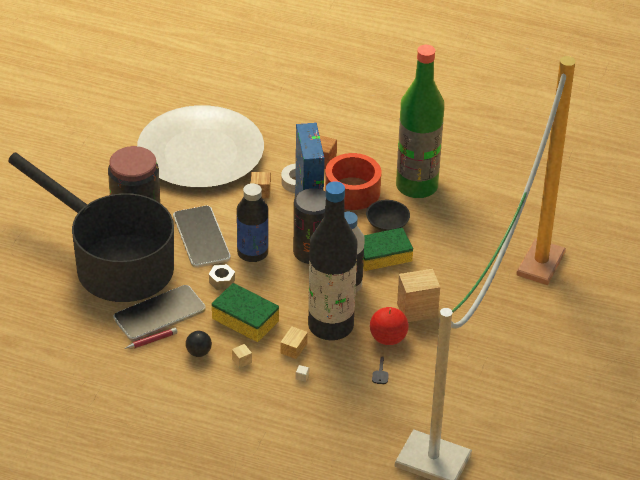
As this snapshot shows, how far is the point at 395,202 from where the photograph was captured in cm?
346.0

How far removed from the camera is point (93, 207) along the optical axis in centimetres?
334.4

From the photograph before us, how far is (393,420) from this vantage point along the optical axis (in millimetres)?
3115

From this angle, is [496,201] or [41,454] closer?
[41,454]

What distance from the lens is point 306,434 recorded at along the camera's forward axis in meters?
3.090

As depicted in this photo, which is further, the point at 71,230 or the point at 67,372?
the point at 71,230

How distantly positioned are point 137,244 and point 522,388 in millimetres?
717

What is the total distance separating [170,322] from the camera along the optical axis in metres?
3.253

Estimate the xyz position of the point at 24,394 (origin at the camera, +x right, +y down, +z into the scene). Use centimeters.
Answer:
(-47.1, 24.6, 314.0)

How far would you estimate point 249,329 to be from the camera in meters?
3.225

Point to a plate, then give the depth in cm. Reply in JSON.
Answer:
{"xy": [203, 145], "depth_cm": 359.2}

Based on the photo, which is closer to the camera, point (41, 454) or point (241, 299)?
point (41, 454)

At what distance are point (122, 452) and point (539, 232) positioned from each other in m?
0.804

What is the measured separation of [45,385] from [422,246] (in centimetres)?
70.4

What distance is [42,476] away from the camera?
3017 millimetres

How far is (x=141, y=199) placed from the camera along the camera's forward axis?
3.355 meters

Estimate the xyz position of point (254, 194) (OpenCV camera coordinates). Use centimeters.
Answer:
(-10.9, -7.6, 328.8)

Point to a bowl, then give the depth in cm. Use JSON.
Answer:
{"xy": [387, 215], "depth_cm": 346.2}

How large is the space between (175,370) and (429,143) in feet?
2.016
